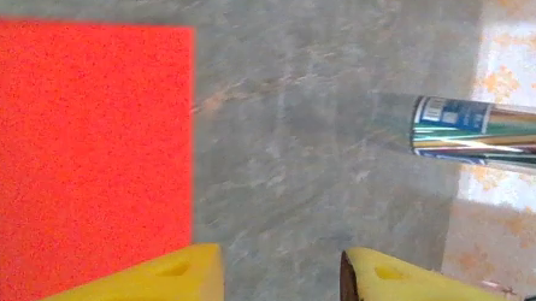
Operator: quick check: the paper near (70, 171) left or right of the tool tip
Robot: left
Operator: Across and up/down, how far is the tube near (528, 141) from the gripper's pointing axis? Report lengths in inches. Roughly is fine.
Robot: 9 to the right and 6 down
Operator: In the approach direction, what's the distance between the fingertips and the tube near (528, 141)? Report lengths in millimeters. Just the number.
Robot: 318
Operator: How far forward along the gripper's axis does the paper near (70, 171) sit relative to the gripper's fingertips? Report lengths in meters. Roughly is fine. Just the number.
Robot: 0.07
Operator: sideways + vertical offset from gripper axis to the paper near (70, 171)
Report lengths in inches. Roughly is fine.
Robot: 3 to the left and 1 down
